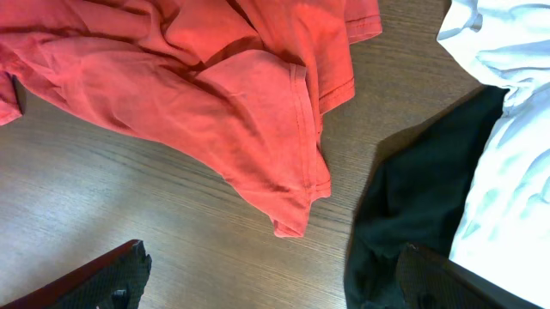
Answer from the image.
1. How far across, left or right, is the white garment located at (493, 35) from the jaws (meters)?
0.175 m right
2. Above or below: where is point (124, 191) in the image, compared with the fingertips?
above
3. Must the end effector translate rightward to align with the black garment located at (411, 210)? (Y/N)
Y
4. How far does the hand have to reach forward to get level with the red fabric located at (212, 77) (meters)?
0.207 m
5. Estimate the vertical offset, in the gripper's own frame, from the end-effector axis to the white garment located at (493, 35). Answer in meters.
0.066 m up
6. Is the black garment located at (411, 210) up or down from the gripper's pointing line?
down
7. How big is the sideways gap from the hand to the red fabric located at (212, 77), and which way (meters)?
0.060 m left
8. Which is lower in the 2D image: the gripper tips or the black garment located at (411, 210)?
the gripper tips
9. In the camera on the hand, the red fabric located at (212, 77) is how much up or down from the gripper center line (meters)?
0.026 m up
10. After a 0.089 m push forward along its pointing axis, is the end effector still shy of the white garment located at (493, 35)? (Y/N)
Y
